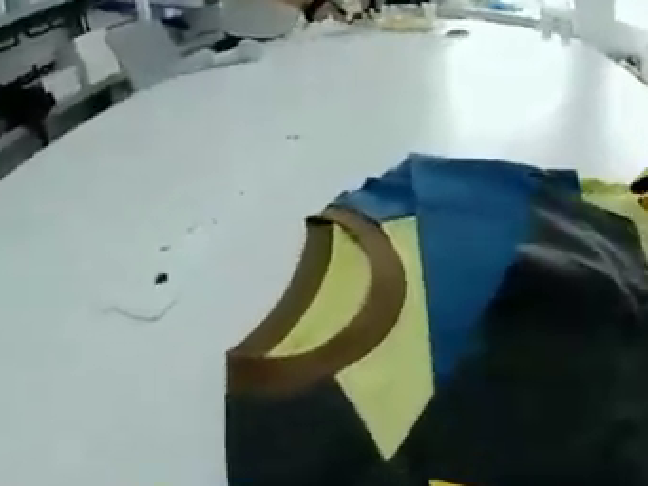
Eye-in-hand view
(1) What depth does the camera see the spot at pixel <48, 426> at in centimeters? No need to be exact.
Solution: roughly 16 centimetres
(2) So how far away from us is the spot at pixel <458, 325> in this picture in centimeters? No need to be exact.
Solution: roughly 19 centimetres
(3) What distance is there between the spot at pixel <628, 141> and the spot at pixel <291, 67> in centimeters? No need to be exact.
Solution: roughly 62 centimetres
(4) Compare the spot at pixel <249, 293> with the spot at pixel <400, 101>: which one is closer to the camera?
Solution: the spot at pixel <249, 293>
